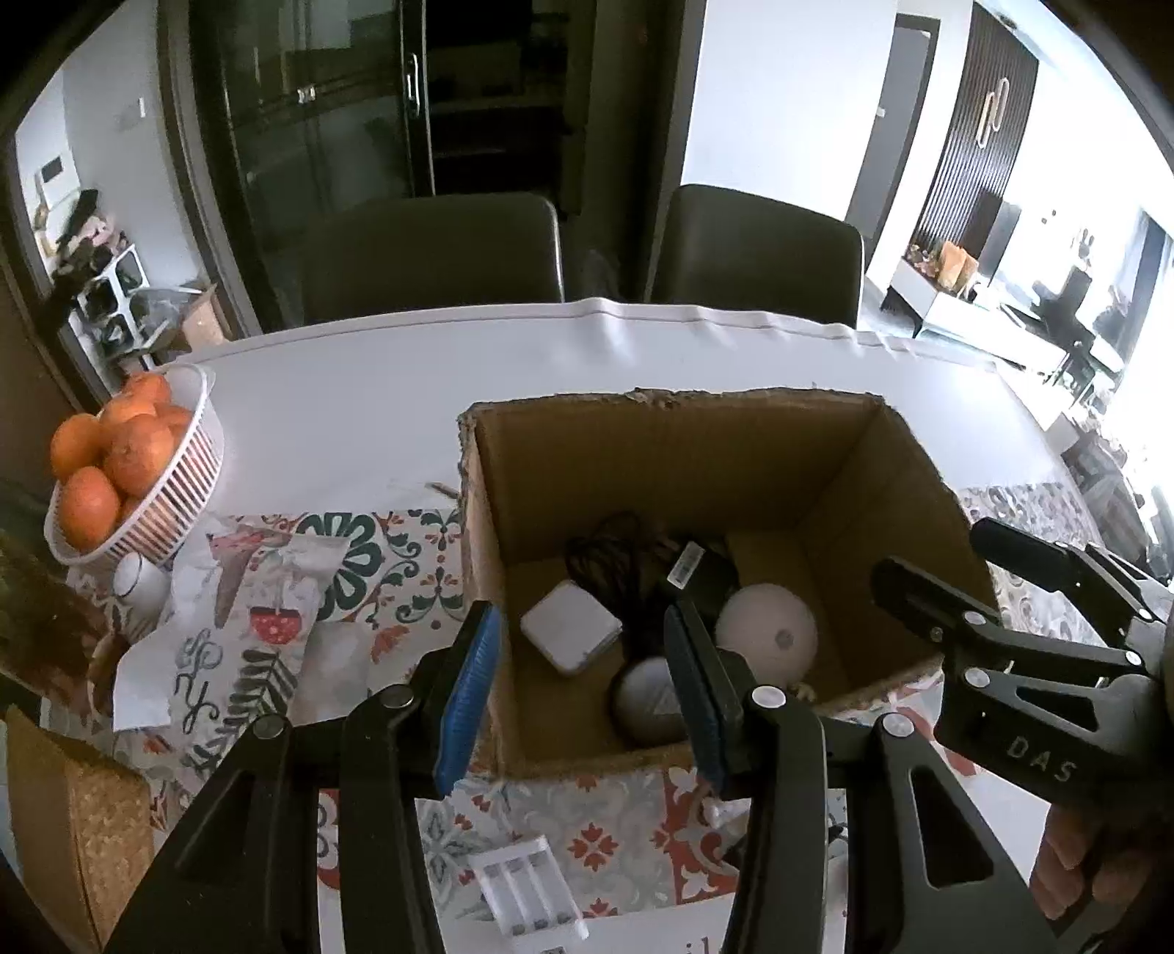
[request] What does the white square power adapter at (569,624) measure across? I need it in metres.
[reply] That'd be about 0.043 metres.
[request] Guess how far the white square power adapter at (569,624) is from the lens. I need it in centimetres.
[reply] That's 24.5 centimetres.
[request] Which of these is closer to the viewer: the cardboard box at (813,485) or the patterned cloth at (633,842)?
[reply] It looks like the patterned cloth is nearer.
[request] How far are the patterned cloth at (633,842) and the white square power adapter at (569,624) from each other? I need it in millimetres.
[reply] It's about 143 millimetres.
